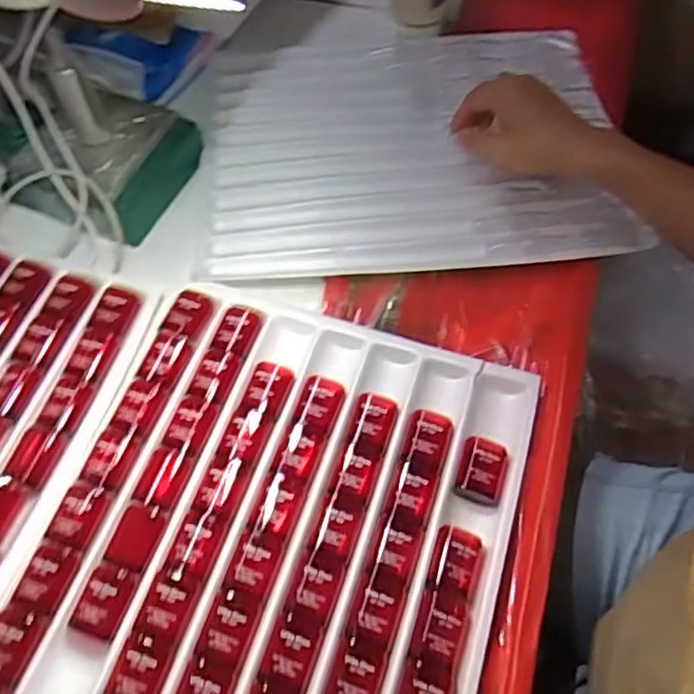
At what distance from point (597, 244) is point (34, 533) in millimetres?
486

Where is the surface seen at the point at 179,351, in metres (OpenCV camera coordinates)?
(-0.130, 0.003, 0.518)

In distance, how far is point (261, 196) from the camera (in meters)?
0.62

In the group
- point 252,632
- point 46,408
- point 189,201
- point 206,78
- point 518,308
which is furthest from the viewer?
point 206,78

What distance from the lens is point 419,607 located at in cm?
41.9

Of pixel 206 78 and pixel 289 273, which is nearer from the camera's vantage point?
pixel 289 273

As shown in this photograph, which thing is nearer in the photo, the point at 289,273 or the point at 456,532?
the point at 456,532

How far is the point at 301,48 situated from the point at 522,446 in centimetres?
49.7

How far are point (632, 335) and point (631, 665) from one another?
51.5 cm

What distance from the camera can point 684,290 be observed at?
81.0 cm

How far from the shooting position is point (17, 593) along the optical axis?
0.42 m

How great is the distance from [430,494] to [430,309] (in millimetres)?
164

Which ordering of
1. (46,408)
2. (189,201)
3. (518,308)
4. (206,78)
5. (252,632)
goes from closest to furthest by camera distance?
1. (252,632)
2. (46,408)
3. (518,308)
4. (189,201)
5. (206,78)

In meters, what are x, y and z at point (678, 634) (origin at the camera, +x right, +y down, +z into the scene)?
(0.199, 0.172, 0.400)

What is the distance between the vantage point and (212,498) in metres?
0.46

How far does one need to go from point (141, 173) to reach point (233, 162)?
86mm

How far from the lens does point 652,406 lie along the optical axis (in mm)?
875

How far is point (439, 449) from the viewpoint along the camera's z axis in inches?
18.56

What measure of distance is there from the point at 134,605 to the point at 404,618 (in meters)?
0.17

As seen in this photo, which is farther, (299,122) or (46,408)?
(299,122)

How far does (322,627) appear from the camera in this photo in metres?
0.41

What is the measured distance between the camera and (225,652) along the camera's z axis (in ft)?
1.32

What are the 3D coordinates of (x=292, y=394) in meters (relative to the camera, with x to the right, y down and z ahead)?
(-0.041, 0.036, 0.498)
